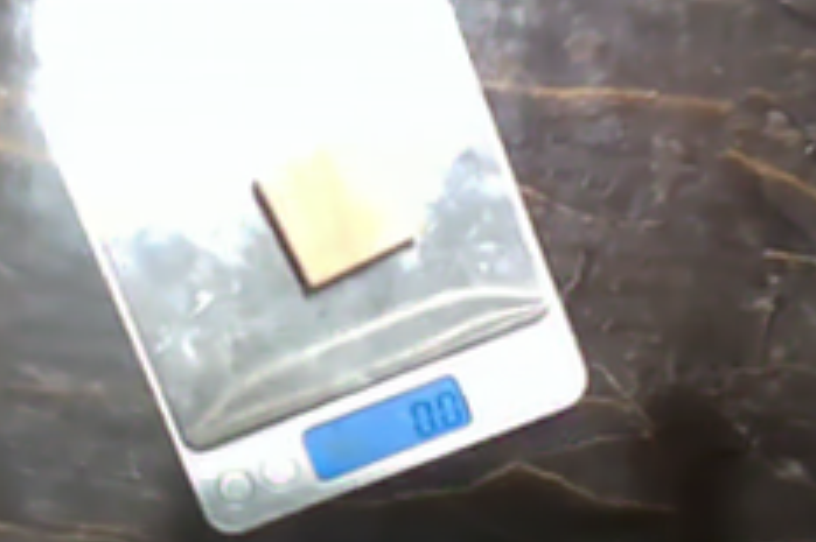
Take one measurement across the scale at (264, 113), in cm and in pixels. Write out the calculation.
True size: about 10.7 cm
Edge pixels: (72, 197), (465, 46)
Size in the image = sqrt((465 - 72)^2 + (197 - 46)^2) = 421 px
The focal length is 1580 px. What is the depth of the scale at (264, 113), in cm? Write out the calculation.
Distance = focal length * true size / size in the image = 1580 * 10.7 / 421 = 40.2 cm
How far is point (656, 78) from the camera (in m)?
0.407
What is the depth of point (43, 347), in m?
0.418
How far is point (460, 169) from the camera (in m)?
0.401
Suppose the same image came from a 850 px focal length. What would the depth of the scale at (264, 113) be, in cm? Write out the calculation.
Distance = focal length * true size / size in the image = 850 * 10.7 / 421 = 21.6 cm
